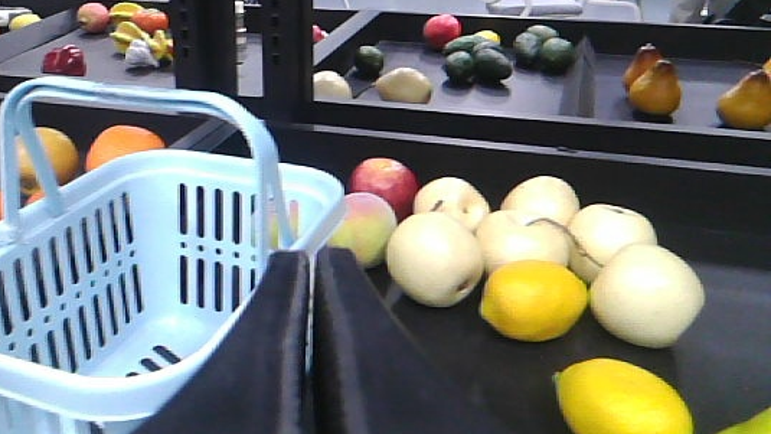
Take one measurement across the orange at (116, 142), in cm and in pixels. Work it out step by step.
Physical size ≈ 7.5 cm
Edges: (88, 152), (151, 132)
Size in pixels = sqrt((151 - 88)^2 + (152 - 132)^2) = 66 px
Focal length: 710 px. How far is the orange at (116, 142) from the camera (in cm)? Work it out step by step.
Distance from the camera = focal length * physical size / size in pixels = 710 * 7.5 / 66 = 80.7 cm
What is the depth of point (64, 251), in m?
0.514
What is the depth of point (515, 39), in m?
1.582
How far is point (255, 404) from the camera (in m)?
0.072
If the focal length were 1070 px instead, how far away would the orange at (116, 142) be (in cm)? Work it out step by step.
Distance from the camera = focal length * physical size / size in pixels = 1070 * 7.5 / 66 = 121.6 cm
